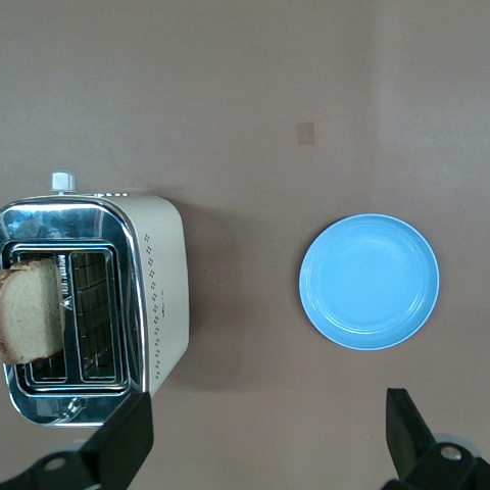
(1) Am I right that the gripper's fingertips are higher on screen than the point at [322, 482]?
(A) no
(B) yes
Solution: B
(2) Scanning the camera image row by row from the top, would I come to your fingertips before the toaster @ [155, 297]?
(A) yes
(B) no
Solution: B
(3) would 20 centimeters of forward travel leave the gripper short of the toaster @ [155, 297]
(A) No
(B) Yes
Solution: B
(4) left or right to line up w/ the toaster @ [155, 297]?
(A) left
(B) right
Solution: A
